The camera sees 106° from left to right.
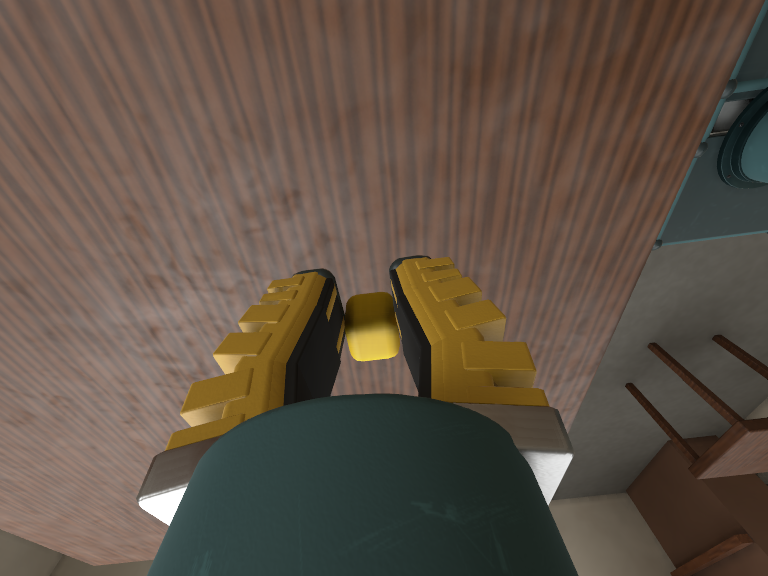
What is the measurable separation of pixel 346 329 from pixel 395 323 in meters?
0.021

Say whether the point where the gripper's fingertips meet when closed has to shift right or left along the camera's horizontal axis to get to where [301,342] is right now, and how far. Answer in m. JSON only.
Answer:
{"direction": "left", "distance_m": 0.017}

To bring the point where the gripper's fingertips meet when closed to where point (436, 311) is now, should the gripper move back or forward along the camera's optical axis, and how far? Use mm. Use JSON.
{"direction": "back", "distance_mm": 32}

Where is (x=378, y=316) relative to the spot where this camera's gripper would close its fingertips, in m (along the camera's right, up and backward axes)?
(0.005, -0.003, -0.005)

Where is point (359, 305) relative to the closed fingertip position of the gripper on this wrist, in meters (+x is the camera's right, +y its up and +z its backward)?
(-0.004, 0.001, -0.012)

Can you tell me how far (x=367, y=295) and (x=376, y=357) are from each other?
0.029 m

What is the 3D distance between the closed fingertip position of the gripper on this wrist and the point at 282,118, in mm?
209

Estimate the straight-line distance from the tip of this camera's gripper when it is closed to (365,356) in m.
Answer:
0.025

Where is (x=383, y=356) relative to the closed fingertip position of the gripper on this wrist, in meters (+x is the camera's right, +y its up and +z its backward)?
(0.007, -0.022, -0.013)

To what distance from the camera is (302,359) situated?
8.2 centimetres

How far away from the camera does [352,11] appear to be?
20.6 centimetres

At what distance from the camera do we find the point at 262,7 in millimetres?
202

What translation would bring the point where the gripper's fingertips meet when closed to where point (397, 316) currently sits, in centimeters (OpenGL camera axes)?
(1.3, -0.3, 0.2)

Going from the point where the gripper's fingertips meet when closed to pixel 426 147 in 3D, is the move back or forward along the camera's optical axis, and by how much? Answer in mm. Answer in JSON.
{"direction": "forward", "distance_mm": 140}

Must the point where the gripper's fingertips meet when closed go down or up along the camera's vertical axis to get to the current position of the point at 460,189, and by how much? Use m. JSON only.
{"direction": "up", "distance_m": 0.105}

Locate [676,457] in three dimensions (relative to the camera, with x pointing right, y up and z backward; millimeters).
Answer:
(2143, -1242, -2109)

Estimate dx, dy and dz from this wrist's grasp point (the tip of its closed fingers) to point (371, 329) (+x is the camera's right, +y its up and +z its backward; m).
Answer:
(0.002, -0.009, -0.004)

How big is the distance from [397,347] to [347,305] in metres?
0.030

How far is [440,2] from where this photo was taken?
0.205 meters

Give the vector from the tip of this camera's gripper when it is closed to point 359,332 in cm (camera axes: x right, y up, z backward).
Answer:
(-0.3, -1.0, -0.5)
